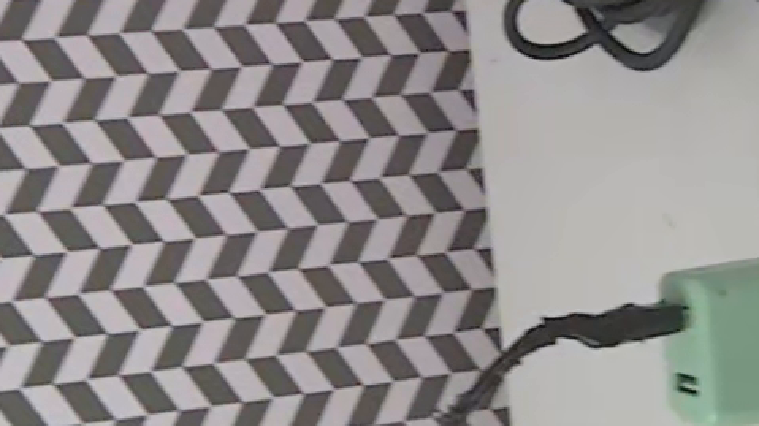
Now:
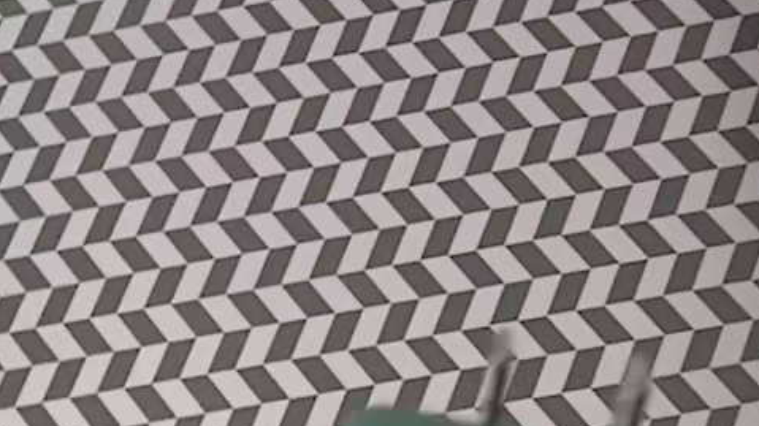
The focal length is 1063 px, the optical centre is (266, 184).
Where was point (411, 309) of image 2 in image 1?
[49, 177]
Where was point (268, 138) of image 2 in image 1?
out of view
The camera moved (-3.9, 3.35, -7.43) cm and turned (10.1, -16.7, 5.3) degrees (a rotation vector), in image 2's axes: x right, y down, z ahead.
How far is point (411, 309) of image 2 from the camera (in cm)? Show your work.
Match in image 1: (49, 177)
Lens distortion: small, but non-square pixels can throw off triangulation
Depth ≈ 70.7 cm
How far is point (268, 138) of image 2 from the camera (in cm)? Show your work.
Match in image 1: out of view, so can't triangulate
Depth ≈ 73.5 cm
